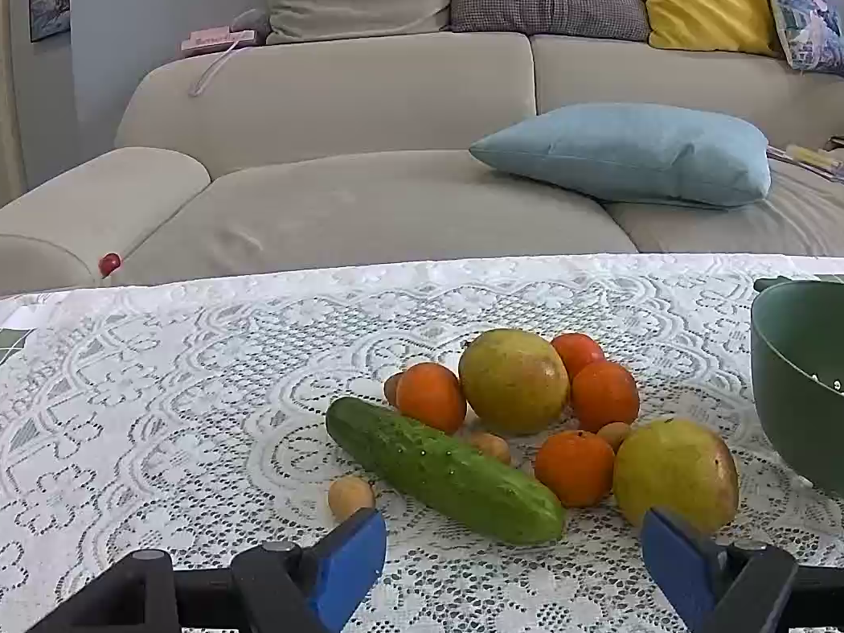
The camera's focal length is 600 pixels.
**Question:** If someone subtracted the length of the blue cushion at (610,152) from the length of the cucumber at (427,464) and got a negative number, did they make an error?
**Answer:** no

**Question:** Which of the cucumber at (427,464) or the blue cushion at (610,152) would leave more free room in a box after being packed?
**Answer:** the cucumber

**Question:** Which half, top or bottom, does the blue cushion at (610,152) occupy after the frame is given a three-quarter turn anticlockwise?
**Answer:** bottom

